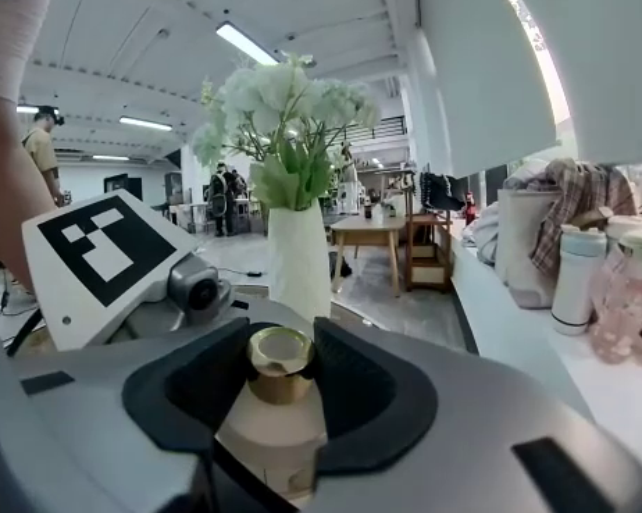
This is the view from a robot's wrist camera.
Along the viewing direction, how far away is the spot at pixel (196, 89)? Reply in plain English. The spot at pixel (196, 89) lies at roughly 2.53 m from the camera.
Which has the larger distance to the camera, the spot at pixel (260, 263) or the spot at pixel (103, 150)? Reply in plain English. Of the spot at pixel (260, 263) and the spot at pixel (103, 150), the more remote from the camera is the spot at pixel (103, 150).
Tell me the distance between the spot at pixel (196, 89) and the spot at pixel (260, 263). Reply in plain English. The distance of the spot at pixel (196, 89) from the spot at pixel (260, 263) is about 3.32 m.
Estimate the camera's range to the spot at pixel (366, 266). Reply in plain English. The distance between the lens and the spot at pixel (366, 266) is 1.93 m.
